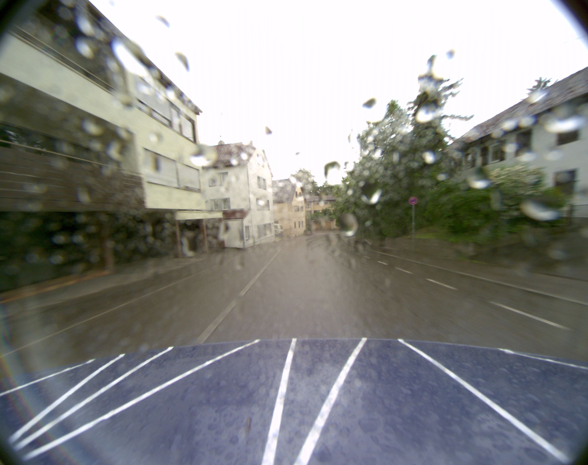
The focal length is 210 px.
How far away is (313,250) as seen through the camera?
55.5 ft

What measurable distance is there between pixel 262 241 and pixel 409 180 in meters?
15.7

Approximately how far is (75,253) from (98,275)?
1.14 m

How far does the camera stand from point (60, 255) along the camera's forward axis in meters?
6.96

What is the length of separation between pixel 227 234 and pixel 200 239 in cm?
360

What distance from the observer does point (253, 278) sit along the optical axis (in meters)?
7.48

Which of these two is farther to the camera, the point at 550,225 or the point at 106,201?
the point at 550,225

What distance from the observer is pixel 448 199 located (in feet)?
28.3

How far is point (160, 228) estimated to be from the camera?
540 inches

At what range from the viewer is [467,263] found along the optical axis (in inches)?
330

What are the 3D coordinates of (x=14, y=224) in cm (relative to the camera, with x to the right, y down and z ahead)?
(-812, -31, 598)

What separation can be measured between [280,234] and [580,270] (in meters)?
30.6

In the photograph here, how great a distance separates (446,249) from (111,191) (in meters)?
14.0

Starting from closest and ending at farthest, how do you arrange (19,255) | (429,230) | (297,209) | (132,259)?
(19,255)
(132,259)
(429,230)
(297,209)

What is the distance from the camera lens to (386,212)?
1448 centimetres

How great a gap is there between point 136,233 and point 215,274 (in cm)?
690

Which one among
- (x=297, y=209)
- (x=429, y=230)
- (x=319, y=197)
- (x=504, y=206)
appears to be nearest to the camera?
(x=504, y=206)

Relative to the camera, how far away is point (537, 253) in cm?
737

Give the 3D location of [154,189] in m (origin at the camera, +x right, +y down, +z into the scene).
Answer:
(-5.58, -1.80, 8.17)

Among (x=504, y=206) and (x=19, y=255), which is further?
(x=504, y=206)

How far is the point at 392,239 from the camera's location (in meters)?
15.0

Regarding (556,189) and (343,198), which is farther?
(343,198)

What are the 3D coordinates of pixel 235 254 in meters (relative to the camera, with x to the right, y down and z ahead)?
(-4.48, 1.48, 15.37)
